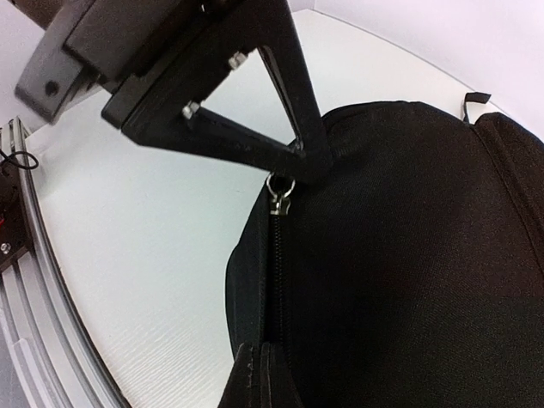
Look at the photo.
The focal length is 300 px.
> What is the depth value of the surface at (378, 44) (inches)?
The surface at (378, 44) has a depth from the camera of 21.4 inches.
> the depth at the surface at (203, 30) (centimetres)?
Relative to the camera, the surface at (203, 30) sits at a depth of 7.4 centimetres.
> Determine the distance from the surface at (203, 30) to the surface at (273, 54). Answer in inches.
The surface at (273, 54) lies at a distance from the surface at (203, 30) of about 0.9 inches.
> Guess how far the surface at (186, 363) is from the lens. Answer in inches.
The camera sees the surface at (186, 363) at a depth of 8.7 inches.
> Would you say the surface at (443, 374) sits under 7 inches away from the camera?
Yes.
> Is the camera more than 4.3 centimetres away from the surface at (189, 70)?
Yes.
